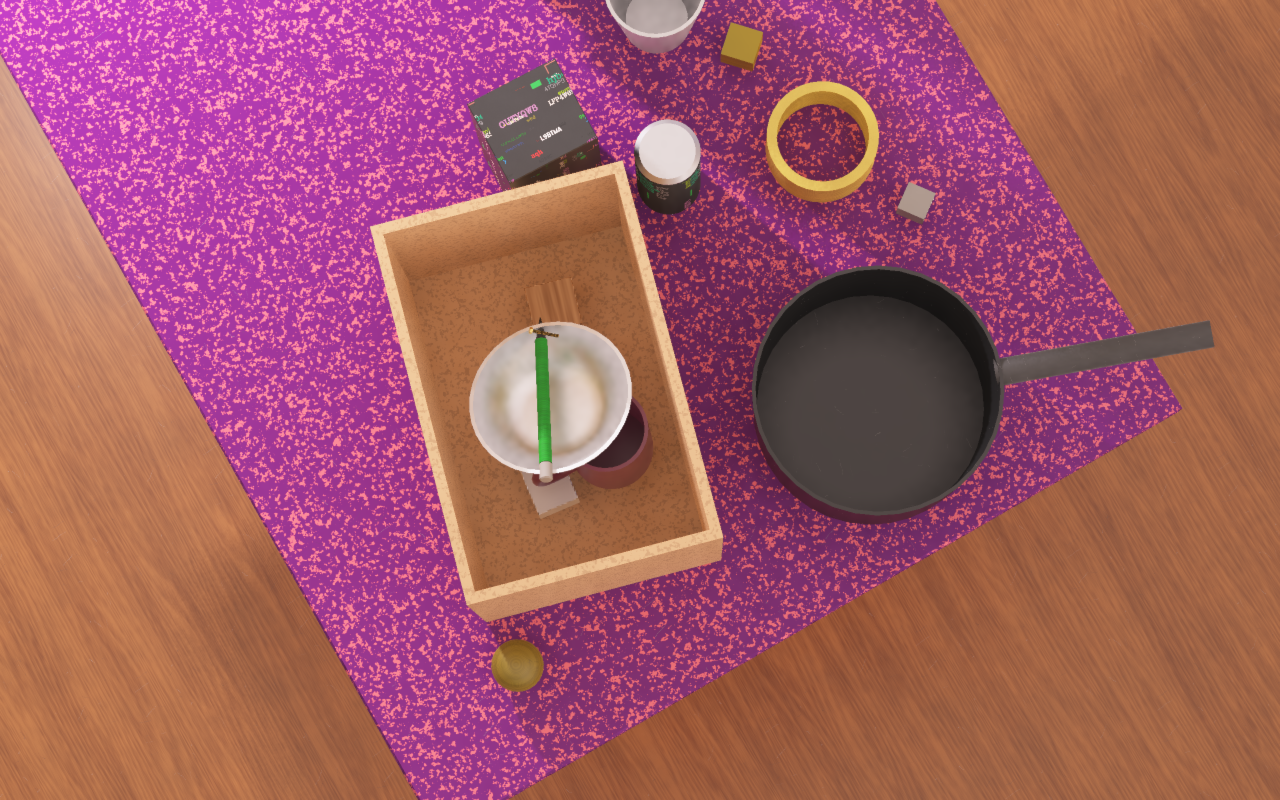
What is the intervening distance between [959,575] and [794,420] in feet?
2.57

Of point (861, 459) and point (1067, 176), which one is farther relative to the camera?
point (1067, 176)

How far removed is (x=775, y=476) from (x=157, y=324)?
531 mm

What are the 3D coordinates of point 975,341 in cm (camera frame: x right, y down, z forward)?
(27.3, -4.8, 252.7)

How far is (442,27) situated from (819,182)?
13.78 inches

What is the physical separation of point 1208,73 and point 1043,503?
1.654 feet

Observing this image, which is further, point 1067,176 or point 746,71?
point 1067,176

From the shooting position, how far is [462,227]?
243.5 cm

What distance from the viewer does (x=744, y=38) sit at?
2.59m

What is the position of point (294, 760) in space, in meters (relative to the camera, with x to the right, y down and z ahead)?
(-0.366, 0.382, 3.299)

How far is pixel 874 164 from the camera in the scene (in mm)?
2606

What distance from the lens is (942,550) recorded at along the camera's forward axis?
3.31 metres

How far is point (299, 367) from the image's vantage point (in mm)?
2592

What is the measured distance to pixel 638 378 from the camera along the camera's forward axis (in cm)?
258.3

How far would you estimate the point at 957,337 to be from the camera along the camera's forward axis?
2582mm

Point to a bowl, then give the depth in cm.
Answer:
[574, 397], 247.6 cm

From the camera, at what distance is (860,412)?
257.5cm
